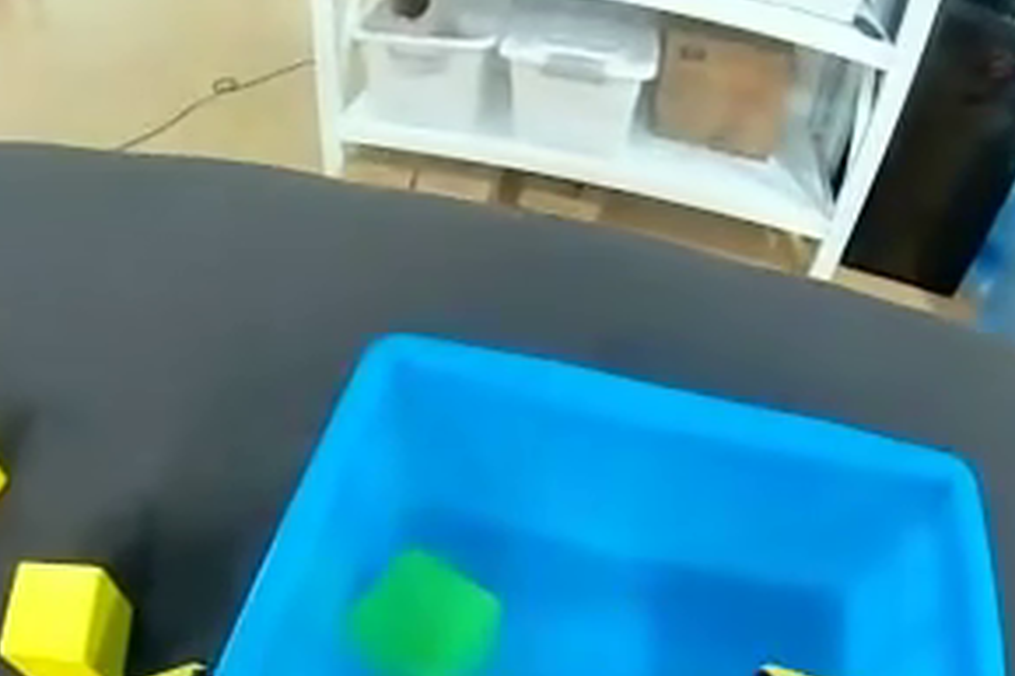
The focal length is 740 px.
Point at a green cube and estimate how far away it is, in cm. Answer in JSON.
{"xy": [428, 621], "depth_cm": 18.6}
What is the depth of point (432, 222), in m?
0.338
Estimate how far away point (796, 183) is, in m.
1.411
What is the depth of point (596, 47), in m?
1.266
